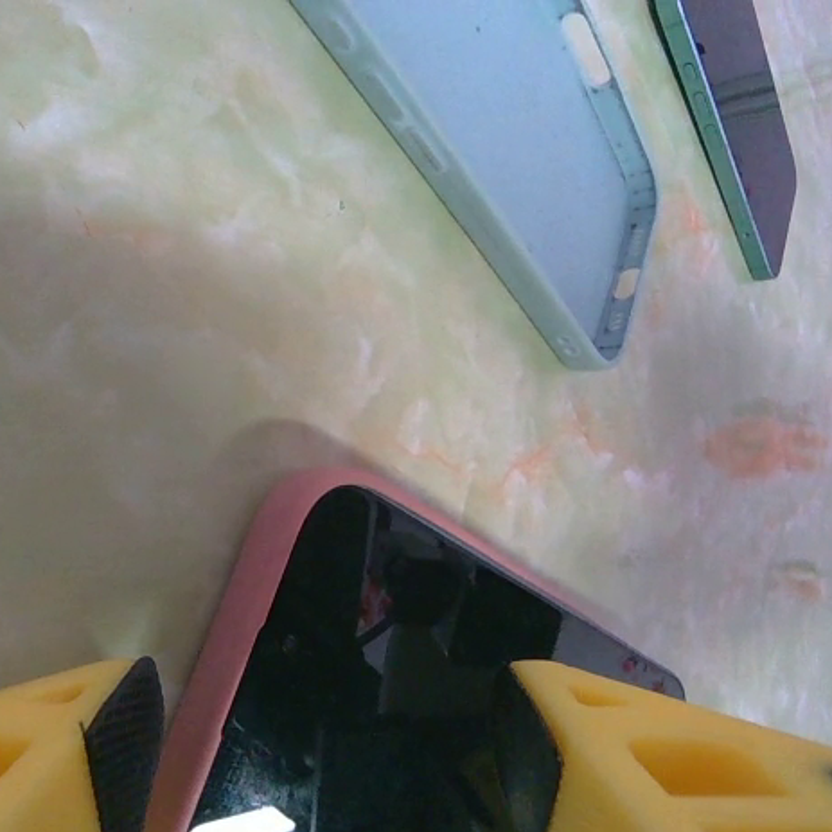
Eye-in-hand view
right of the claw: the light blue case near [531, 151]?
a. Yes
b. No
a
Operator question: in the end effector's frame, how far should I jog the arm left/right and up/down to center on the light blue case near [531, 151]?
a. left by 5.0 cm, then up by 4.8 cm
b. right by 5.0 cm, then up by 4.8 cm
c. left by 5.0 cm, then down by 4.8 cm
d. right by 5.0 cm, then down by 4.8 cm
b
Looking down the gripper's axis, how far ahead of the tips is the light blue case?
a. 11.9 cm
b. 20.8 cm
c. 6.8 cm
a
